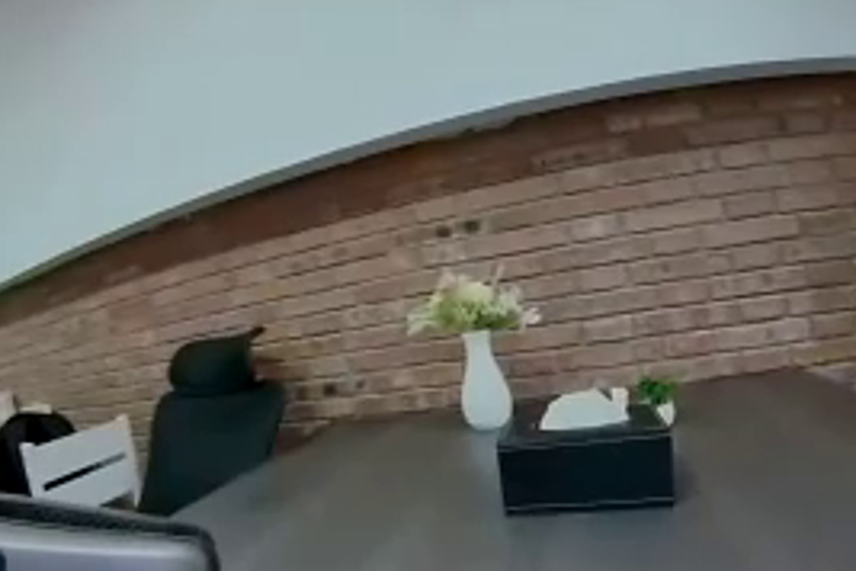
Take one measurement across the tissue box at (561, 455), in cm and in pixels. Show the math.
True size ≈ 20.2 cm
Edge pixels: (498, 459), (671, 450)
Size in the image = √((671 − 498)² + (459 − 450)²) = 173 px
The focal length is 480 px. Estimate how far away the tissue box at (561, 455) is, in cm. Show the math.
Depth = focal length × true size / size in the image = 480 × 20.2 / 173 = 56.0 cm
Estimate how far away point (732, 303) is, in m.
0.99
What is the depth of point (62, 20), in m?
1.30
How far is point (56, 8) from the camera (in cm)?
130.5
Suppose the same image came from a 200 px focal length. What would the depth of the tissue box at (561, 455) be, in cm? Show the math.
Depth = focal length × true size / size in the image = 200 × 20.2 / 173 = 23.4 cm
